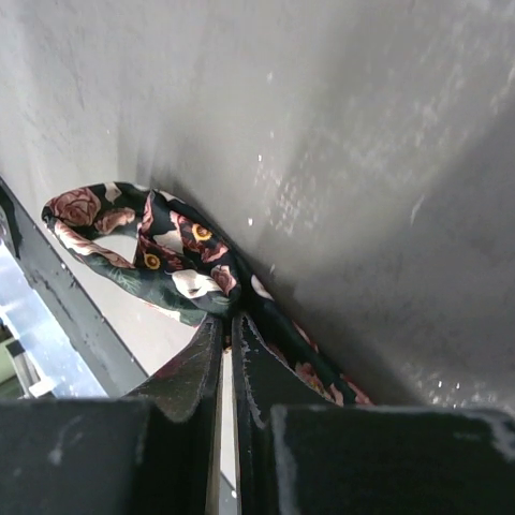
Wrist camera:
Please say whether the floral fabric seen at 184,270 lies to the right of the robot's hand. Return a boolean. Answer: False
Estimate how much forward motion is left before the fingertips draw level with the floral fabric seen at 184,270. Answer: About 0.6 centimetres
